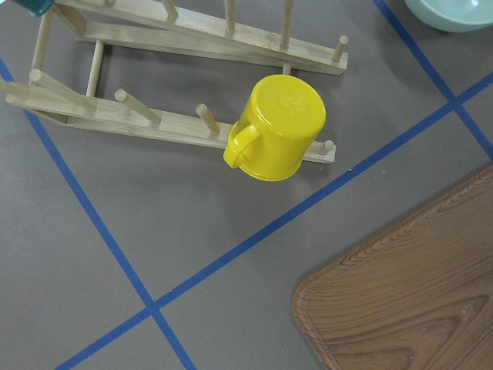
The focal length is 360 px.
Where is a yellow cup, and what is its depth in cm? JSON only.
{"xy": [281, 121], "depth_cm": 28.3}
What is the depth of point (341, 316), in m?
0.369
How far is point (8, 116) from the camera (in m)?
0.412
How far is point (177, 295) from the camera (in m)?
0.391
